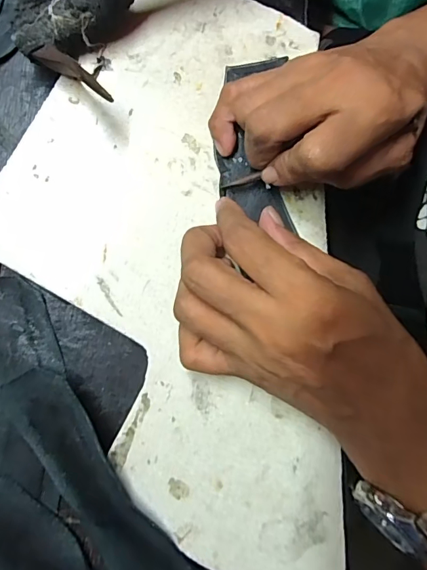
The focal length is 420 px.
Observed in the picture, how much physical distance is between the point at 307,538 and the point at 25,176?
0.804ft

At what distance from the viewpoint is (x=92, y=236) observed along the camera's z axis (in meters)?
0.239

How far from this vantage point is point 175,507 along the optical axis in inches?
9.86

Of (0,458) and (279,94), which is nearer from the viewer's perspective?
(279,94)

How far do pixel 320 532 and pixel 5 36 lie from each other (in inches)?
13.57

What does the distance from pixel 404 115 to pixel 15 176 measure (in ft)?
0.680

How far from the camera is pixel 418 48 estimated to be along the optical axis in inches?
9.37

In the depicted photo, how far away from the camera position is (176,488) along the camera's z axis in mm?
250

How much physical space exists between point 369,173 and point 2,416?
24.4 cm

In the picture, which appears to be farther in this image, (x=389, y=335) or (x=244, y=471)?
(x=244, y=471)

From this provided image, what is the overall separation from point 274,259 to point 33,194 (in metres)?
0.143

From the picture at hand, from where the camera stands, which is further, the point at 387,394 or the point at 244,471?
the point at 244,471

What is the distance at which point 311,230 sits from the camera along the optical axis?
256 millimetres

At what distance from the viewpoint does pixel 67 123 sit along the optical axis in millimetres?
233

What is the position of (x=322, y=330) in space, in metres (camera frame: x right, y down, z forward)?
(0.042, 0.015, 0.193)

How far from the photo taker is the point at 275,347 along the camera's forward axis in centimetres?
20.1

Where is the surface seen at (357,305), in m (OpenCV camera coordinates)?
(0.060, 0.005, 0.203)

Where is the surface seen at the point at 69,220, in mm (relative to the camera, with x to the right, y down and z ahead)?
(-85, -38, 237)

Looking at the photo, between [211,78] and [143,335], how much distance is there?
159 mm

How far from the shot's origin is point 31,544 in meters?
0.257

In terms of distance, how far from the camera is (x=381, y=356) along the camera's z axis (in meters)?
0.203
